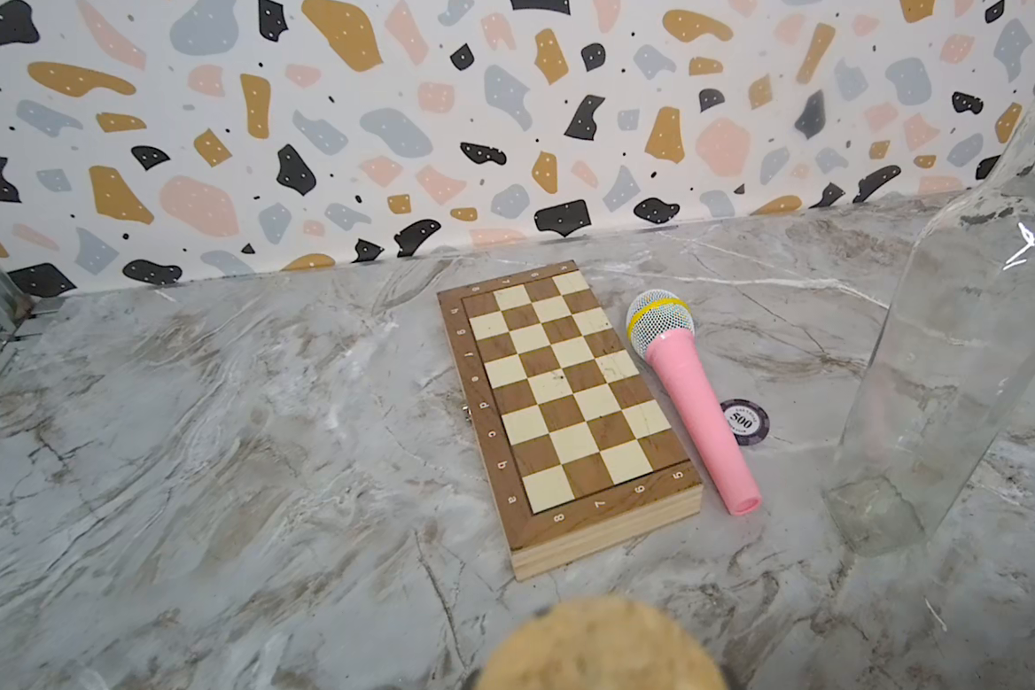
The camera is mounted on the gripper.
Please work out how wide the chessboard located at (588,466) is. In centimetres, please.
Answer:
about 11.9 centimetres
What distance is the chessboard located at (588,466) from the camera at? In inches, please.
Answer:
about 14.4 inches
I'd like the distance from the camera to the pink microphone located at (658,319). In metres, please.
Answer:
about 0.438 metres
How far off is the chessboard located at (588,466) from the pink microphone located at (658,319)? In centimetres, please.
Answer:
about 12.4 centimetres
